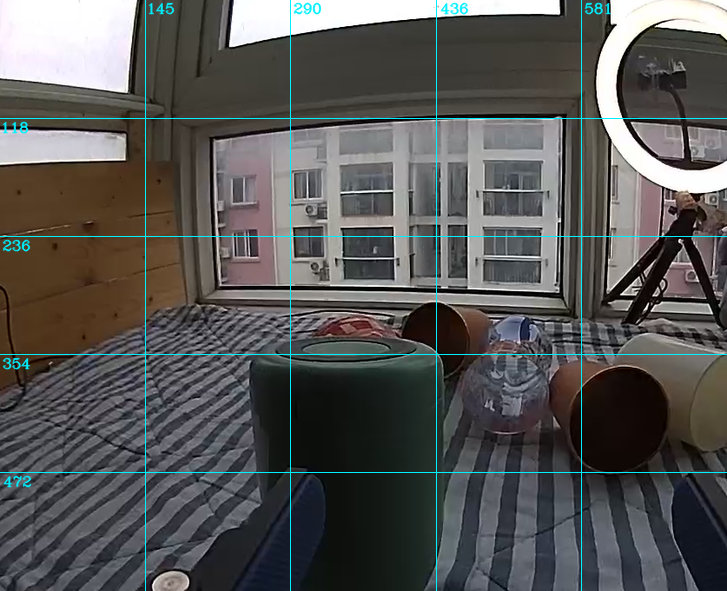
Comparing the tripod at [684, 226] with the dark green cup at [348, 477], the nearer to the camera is the dark green cup.
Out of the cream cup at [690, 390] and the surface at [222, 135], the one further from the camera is the surface at [222, 135].
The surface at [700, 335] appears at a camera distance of 55.6 centimetres.
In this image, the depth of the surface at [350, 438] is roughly 17.5 centimetres.
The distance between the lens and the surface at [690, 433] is 30.1 centimetres.
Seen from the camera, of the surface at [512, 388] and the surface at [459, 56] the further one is the surface at [459, 56].
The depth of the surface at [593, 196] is 71.5 centimetres.
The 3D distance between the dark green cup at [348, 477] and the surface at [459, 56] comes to 70.9 centimetres.
